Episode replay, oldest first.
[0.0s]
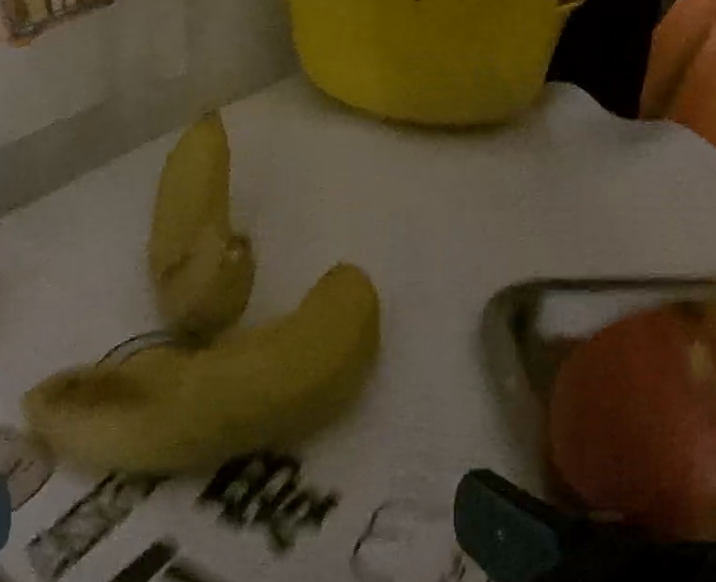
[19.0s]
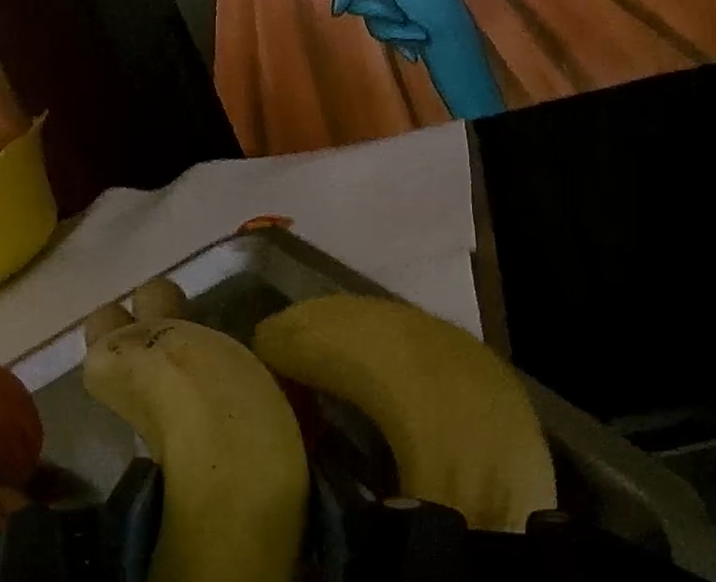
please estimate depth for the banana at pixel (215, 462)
~127 millimetres.
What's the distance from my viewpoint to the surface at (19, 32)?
~578 millimetres.
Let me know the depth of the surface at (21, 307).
~433 millimetres.
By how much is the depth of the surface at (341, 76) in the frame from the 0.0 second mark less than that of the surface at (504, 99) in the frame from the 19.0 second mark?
315 millimetres.
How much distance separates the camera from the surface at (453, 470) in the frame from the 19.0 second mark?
~143 millimetres.
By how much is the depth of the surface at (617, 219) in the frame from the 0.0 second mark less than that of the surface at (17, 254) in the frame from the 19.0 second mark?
106 millimetres.
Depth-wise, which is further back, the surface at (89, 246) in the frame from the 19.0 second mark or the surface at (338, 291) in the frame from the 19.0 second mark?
The surface at (89, 246) in the frame from the 19.0 second mark.
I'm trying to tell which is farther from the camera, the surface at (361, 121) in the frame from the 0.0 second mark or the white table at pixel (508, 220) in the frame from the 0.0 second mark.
The surface at (361, 121) in the frame from the 0.0 second mark.
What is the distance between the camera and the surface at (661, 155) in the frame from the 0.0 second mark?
~452 millimetres.
